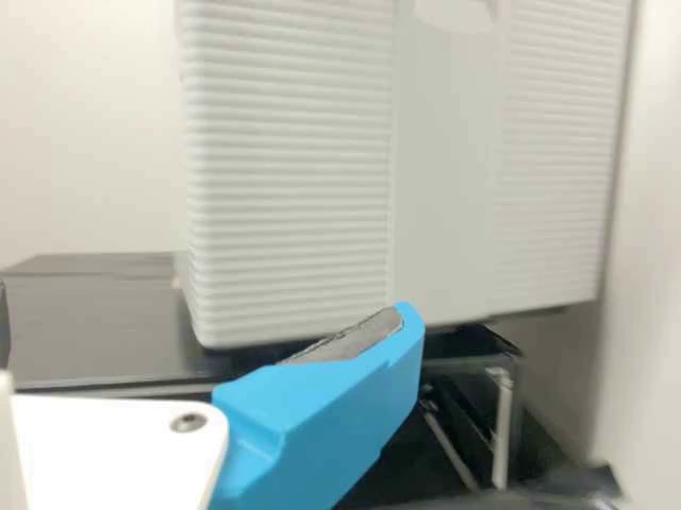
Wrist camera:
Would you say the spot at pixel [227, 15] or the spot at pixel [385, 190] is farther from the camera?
The spot at pixel [385, 190]
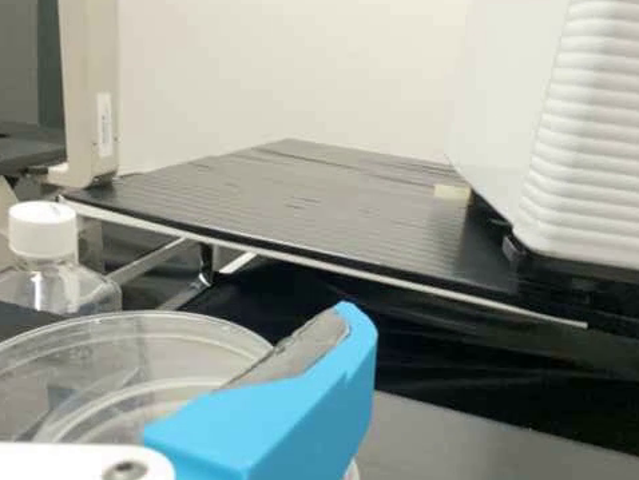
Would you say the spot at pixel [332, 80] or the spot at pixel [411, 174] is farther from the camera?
The spot at pixel [332, 80]
